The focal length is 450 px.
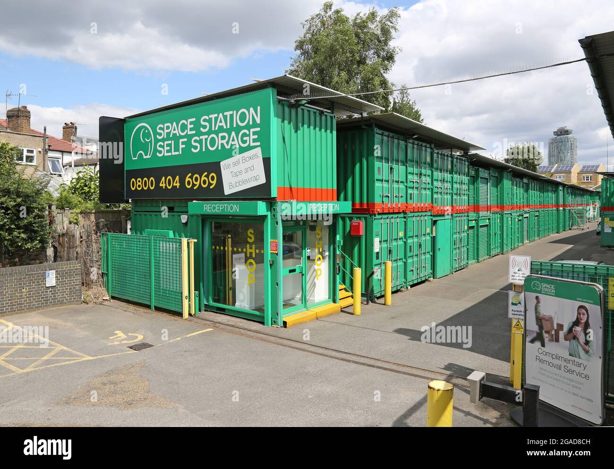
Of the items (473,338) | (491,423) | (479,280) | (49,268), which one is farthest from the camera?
(479,280)

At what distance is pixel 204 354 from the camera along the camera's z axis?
8.27m

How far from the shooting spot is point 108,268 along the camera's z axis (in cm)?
1299

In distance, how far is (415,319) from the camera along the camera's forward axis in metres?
10.9

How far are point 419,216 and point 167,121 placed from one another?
28.4 feet

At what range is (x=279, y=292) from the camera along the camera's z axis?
10047mm

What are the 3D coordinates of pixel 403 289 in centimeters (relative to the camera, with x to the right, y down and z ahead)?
(313, 179, 1452)

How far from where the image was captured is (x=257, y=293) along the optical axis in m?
10.6

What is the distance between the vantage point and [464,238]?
63.5 ft

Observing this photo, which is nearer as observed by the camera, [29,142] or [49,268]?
[49,268]

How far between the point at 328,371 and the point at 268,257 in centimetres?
340

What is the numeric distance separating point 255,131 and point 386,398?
6.29 m

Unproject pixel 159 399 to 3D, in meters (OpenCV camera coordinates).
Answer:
(-2.06, 2.31, 6.22)

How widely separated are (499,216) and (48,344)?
23056mm

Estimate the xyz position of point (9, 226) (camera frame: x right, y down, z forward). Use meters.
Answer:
(-8.50, -0.22, 12.73)

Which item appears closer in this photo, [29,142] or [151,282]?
[151,282]

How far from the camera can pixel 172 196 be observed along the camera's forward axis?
12.0m

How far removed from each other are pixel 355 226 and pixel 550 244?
24.0m

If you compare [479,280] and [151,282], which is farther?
[479,280]

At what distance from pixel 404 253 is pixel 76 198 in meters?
11.9

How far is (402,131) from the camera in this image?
14406 millimetres

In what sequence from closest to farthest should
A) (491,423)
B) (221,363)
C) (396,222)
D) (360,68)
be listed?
(491,423) < (221,363) < (396,222) < (360,68)

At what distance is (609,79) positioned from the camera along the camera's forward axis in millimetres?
7441
